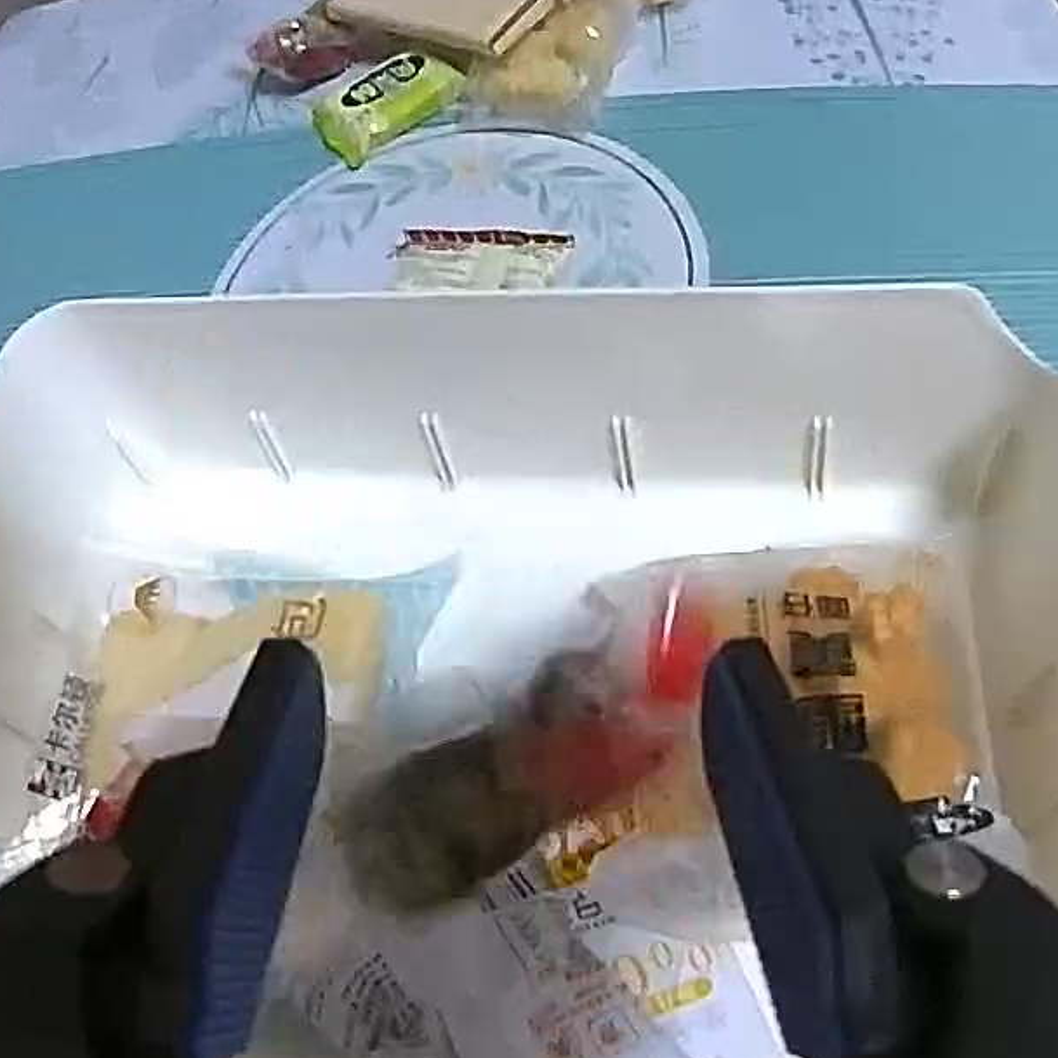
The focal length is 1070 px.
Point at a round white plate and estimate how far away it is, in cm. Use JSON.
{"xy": [337, 231], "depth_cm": 44.7}
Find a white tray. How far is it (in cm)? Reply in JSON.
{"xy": [579, 435], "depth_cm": 32.4}
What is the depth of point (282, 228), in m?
0.46
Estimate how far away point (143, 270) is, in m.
0.46
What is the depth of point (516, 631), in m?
0.32
